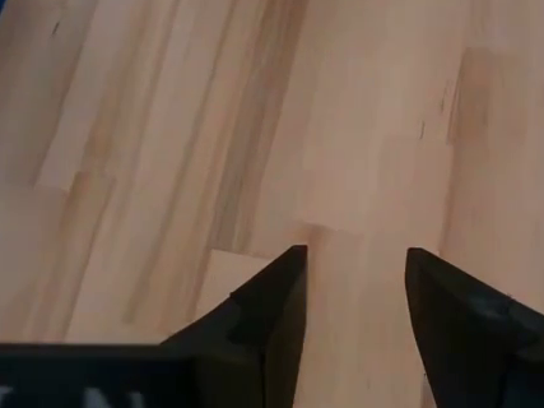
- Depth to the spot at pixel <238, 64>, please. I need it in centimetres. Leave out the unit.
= 27.7
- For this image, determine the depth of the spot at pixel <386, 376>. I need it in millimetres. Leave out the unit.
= 225
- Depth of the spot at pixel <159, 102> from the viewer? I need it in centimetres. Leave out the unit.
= 27.8
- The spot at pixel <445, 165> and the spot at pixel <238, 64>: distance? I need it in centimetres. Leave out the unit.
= 14.9
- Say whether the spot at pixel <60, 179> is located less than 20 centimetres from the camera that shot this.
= no
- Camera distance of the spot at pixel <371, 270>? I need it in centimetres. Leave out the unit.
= 23.8
